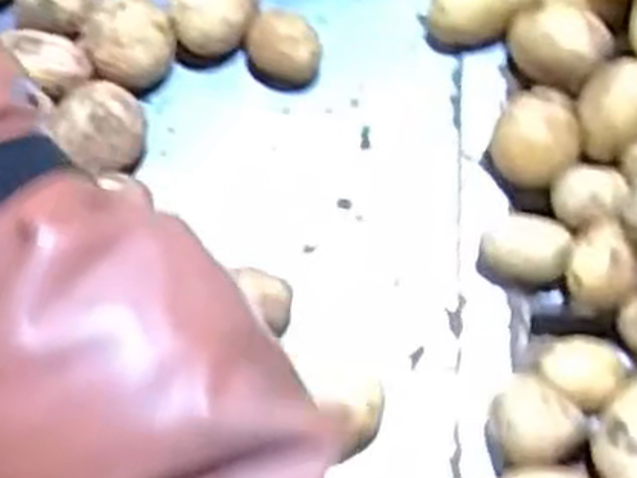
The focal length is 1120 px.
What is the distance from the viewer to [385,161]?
1.937 feet

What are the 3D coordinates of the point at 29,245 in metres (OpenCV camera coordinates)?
(-0.070, 0.001, 0.273)

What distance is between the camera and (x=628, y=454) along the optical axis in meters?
0.486

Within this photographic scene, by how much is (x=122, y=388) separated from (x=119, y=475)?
2.1cm

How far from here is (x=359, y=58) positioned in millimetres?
622

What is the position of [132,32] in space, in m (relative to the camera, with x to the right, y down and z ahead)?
(-0.098, -0.108, 0.589)

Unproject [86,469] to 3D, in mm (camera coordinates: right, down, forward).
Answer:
(-53, 53, 258)

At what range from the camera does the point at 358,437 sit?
48.7 centimetres

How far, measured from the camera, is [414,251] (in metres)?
0.562

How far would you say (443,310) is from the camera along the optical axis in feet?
1.788

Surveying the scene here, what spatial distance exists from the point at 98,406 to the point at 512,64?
39.7 centimetres

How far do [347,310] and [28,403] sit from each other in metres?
0.302

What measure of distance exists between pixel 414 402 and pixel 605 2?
0.232 m

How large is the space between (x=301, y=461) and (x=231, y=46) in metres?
0.370

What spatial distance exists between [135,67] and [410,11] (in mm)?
156

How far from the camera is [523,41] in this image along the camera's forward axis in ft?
1.916

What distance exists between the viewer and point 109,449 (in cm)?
25.9

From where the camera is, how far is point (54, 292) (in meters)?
0.271
